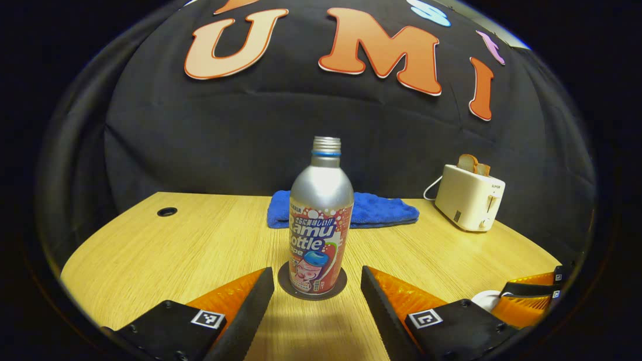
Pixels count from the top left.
What depth does the camera see pixel 299,229 at? Use cm. Roughly is fine. 16cm
Depth estimate for pixel 282,274, please. Use cm. Roughly is fine. 21cm
Work out whether pixel 218,163 or pixel 314,192 is the more distant one. pixel 218,163
